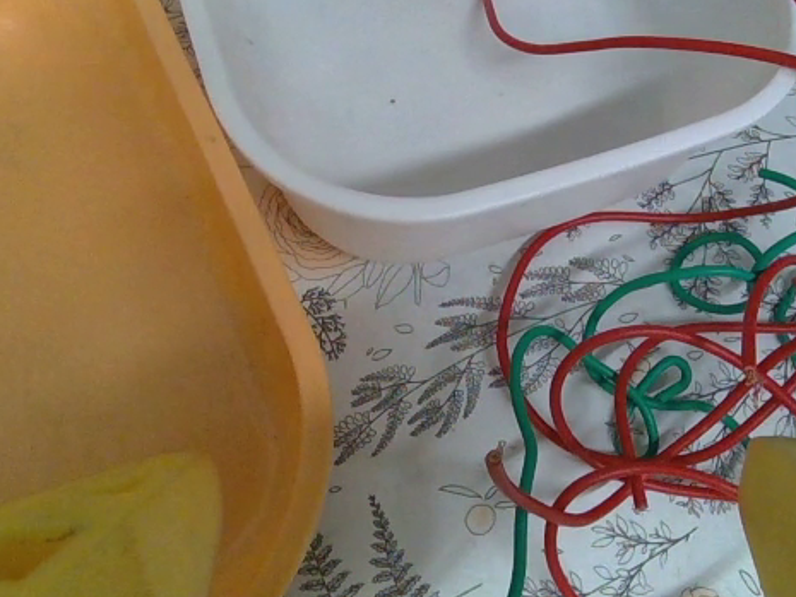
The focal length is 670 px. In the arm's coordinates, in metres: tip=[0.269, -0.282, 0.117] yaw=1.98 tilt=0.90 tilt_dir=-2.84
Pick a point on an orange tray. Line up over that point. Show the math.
Orange tray: at (86, 250)
Going straight down, the gripper lands at: (433, 513)
Error right in the picture ≈ -0.105 m
Error up in the picture ≈ 0.072 m
Picture right, in the arm's axes = (cos(yaw), sin(yaw)) = (cos(1.98), sin(1.98)) = (-0.398, 0.917)
Picture up, in the arm's axes = (-sin(yaw), cos(yaw)) = (-0.917, -0.398)
Move = error right × picture right + error up × picture up = -0.105 × (-0.398, 0.917) + 0.072 × (-0.917, -0.398) = (-0.024, -0.125) m
New position = tip + move = (0.269, -0.282) + (-0.024, -0.125) = (0.245, -0.407) m
Distance to move = √((-0.024)² + (-0.125)²) = 0.127 m
Lined up before moving (within 0.02 m)? 0.127 ≥ 0.02, so no
